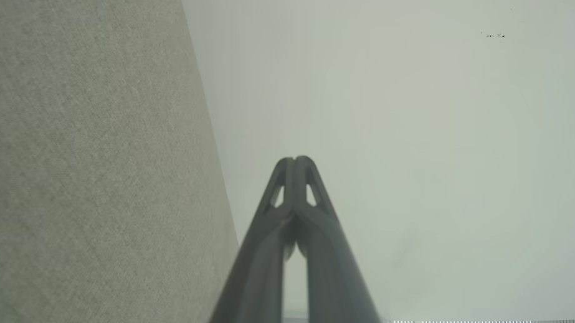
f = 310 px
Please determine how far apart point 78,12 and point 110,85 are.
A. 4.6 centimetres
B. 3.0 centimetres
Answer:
A
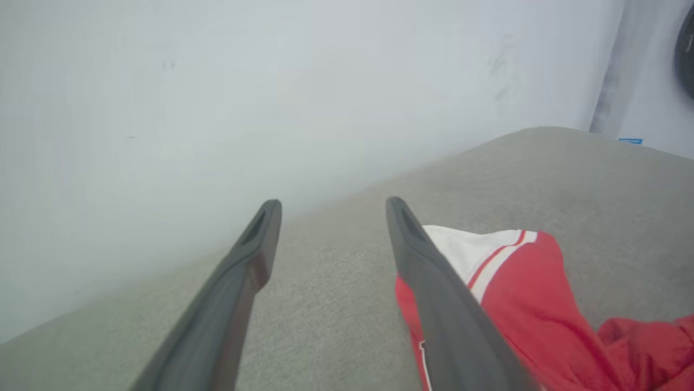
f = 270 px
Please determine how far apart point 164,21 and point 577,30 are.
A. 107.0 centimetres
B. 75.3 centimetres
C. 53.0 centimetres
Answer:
A
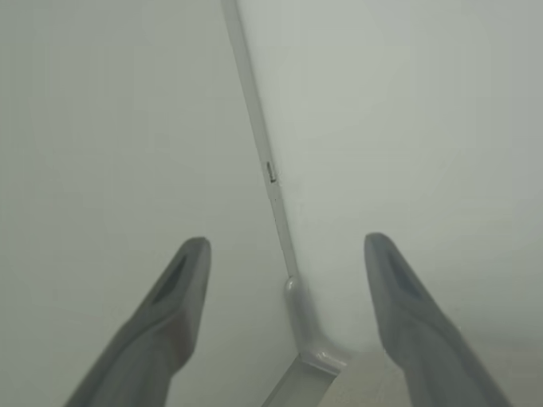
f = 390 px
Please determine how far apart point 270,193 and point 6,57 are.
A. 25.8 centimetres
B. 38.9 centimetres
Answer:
B
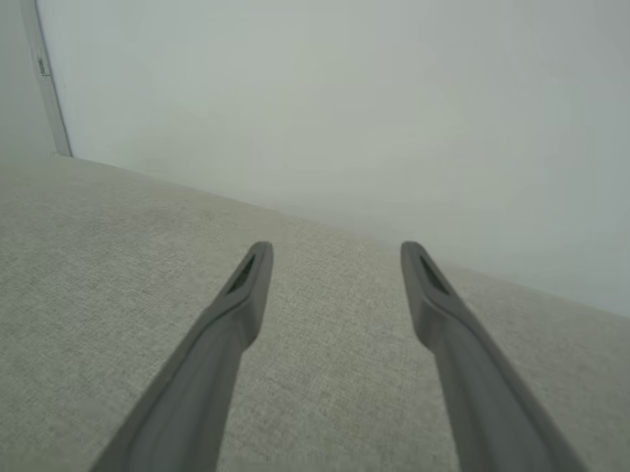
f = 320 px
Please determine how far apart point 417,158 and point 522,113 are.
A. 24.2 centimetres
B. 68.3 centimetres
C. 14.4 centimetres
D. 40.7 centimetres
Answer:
C
